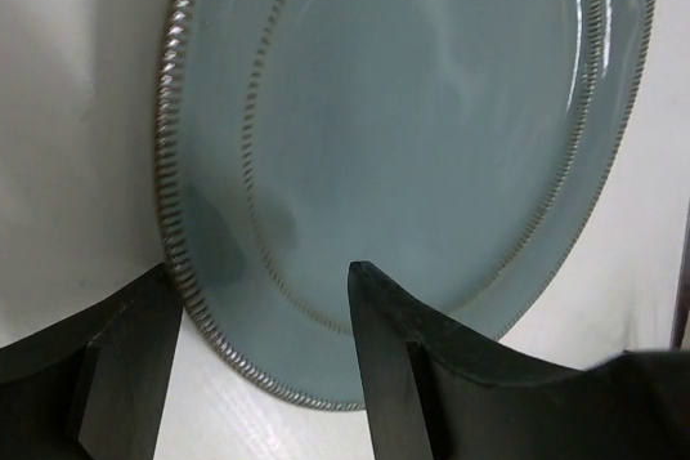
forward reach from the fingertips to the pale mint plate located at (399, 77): 5.3 cm.
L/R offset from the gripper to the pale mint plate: 4.4 cm right.
